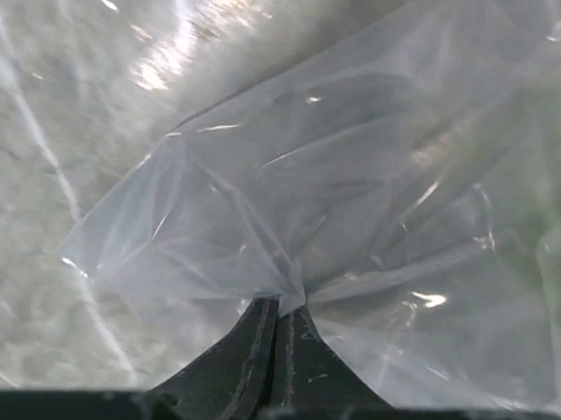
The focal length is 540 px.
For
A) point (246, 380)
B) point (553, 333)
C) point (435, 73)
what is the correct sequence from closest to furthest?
1. point (246, 380)
2. point (435, 73)
3. point (553, 333)

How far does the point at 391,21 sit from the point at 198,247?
75 mm

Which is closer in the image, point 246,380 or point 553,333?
point 246,380

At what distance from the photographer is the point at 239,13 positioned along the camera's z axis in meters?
0.121

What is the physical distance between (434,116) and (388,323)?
0.062m

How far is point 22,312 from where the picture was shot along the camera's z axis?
0.163 metres

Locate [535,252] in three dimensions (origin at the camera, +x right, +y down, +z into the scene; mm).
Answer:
(67, 11, 139)

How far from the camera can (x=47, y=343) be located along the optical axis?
168mm

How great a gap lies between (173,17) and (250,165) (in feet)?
0.126

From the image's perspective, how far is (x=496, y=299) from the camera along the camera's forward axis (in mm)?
147

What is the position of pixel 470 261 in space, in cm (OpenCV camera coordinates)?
(5.1, 1.4, 14.3)

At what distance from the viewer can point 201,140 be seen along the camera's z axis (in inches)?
5.32

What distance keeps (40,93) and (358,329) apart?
105mm

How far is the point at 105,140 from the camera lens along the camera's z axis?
13.7cm

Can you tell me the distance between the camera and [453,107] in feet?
0.411

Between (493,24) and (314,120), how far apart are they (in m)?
0.045

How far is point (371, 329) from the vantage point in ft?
0.513

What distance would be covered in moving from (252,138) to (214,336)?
2.46 inches

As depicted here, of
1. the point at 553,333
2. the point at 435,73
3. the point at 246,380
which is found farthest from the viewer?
the point at 553,333

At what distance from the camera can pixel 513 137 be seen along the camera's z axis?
4.97 inches

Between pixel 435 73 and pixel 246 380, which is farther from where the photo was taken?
pixel 435 73

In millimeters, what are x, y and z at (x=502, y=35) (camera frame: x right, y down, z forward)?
(48, -38, 117)
